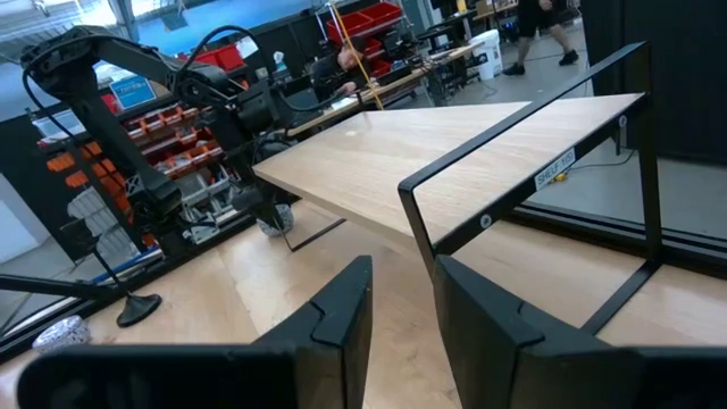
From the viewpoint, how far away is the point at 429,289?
0.376m

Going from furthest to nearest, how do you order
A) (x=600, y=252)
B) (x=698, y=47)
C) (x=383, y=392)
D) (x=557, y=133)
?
(x=698, y=47) → (x=600, y=252) → (x=383, y=392) → (x=557, y=133)

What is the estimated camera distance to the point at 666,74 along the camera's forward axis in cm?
173.8

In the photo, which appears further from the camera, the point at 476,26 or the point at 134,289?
the point at 476,26

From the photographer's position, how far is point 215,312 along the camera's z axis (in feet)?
1.606

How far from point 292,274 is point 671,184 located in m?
2.012

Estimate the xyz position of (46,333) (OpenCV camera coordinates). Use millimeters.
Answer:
(-466, 185, 532)

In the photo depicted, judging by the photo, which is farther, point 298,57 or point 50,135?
point 298,57

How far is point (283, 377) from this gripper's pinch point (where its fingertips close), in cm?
7.6

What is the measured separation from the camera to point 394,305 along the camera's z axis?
14.73 inches

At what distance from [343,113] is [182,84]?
1.866m

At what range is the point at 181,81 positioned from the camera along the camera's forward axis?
53.7 centimetres

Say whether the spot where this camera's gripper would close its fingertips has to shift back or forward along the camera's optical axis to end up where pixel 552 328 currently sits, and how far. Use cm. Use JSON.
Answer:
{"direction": "back", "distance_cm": 4.6}

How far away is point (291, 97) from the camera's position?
2.262 metres

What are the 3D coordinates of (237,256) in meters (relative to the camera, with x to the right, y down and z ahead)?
(-0.222, 0.086, 0.642)

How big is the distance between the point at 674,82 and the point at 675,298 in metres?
2.017

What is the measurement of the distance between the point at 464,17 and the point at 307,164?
15.355 feet

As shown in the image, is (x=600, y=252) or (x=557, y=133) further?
(x=600, y=252)

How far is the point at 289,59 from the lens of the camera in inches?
161.92

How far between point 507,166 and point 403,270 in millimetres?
230

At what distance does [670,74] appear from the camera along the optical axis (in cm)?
171.4

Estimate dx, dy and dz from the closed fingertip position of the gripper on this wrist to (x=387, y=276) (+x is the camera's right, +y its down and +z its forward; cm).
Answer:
(1.6, 6.1, 31.4)

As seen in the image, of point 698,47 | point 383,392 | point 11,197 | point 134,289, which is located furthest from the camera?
point 11,197

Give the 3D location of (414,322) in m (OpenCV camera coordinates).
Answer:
(0.046, 0.107, 0.342)

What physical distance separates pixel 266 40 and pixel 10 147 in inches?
99.96

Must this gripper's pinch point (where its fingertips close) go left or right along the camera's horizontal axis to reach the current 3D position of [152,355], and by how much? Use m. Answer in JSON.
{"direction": "left", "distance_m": 0.031}

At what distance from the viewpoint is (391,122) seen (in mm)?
435
